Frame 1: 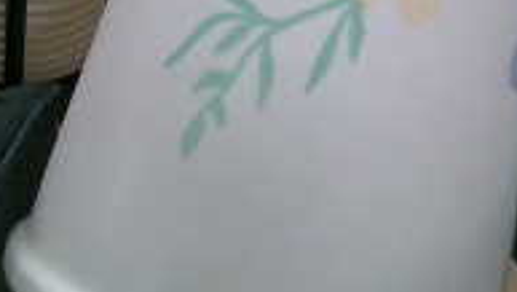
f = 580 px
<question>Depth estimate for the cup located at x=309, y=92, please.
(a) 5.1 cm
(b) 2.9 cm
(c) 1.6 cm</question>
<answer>(a) 5.1 cm</answer>
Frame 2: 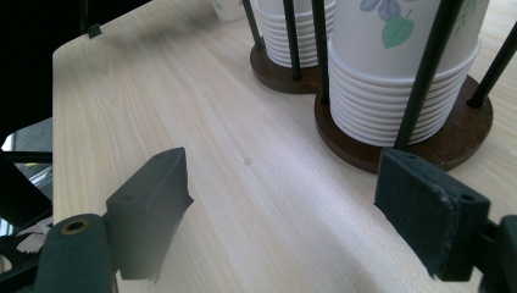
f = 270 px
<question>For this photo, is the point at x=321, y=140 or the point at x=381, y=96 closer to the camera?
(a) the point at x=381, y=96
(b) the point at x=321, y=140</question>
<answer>(a) the point at x=381, y=96</answer>
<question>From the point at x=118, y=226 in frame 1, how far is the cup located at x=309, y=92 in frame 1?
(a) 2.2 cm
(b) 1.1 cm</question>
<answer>(a) 2.2 cm</answer>
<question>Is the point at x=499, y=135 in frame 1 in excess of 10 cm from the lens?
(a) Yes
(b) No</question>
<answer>(b) No</answer>
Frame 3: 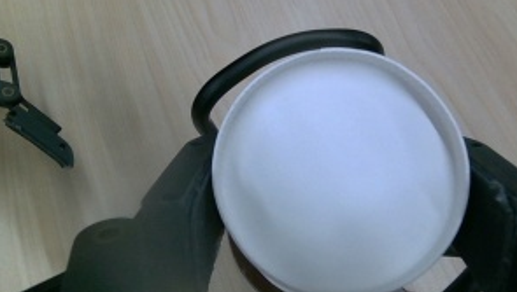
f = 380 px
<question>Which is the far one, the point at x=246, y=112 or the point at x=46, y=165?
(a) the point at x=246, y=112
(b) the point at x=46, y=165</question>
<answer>(b) the point at x=46, y=165</answer>
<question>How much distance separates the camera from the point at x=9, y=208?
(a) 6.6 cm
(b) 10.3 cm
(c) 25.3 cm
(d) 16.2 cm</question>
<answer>(c) 25.3 cm</answer>
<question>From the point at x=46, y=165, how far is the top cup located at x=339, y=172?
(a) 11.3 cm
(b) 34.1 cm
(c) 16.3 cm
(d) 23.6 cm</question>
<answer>(d) 23.6 cm</answer>
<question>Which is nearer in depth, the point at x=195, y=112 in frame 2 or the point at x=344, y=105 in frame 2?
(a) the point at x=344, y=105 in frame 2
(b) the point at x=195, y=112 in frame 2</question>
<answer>(a) the point at x=344, y=105 in frame 2</answer>
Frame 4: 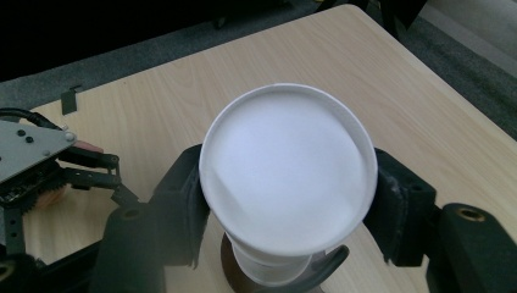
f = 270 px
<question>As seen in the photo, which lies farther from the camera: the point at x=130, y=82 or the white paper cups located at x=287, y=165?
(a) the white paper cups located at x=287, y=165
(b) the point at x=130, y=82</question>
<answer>(b) the point at x=130, y=82</answer>
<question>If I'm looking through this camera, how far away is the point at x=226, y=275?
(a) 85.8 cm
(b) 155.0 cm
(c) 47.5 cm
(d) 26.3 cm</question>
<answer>(d) 26.3 cm</answer>
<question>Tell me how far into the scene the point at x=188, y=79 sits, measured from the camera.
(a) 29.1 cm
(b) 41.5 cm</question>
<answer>(b) 41.5 cm</answer>
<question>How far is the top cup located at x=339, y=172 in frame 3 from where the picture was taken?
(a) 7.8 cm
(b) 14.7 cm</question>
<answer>(a) 7.8 cm</answer>
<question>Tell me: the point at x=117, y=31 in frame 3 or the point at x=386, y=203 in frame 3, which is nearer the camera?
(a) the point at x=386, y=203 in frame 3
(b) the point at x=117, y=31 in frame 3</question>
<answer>(a) the point at x=386, y=203 in frame 3</answer>
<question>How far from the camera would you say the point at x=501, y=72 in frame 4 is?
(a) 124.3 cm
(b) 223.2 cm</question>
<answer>(a) 124.3 cm</answer>
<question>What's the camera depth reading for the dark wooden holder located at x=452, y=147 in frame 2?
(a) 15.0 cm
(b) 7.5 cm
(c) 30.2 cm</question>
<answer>(a) 15.0 cm</answer>
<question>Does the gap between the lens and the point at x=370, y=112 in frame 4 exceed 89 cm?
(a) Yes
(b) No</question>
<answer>(b) No</answer>
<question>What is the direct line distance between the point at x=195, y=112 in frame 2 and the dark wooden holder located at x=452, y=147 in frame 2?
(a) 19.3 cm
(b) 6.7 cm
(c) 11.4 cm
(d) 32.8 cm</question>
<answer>(a) 19.3 cm</answer>
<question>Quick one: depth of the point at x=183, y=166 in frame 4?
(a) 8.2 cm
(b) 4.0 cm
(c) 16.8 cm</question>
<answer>(a) 8.2 cm</answer>
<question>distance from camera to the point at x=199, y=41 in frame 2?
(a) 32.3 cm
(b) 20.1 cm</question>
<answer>(a) 32.3 cm</answer>
